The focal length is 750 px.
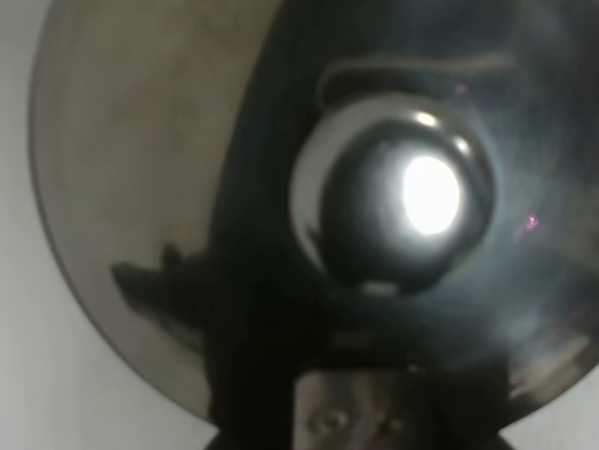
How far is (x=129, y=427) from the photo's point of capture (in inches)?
11.59

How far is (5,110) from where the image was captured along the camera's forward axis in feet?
0.941

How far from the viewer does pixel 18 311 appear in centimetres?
29.7

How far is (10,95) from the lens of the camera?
0.285 m

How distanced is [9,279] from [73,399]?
5.2 centimetres

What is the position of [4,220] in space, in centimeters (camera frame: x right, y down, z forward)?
(-11.2, -0.2, 29.3)

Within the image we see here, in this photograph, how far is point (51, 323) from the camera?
0.295 metres

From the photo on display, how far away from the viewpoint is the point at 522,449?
26.5cm

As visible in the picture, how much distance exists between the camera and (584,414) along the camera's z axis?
0.849 feet

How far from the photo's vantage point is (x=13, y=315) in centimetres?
29.8

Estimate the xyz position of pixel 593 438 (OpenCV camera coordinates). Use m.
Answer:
(0.101, 0.073, 0.259)

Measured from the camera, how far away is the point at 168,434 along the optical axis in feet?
0.956

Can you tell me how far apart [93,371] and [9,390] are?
1.44 inches

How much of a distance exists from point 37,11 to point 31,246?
0.285ft

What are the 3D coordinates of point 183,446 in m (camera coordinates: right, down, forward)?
(-0.044, 0.084, 0.291)
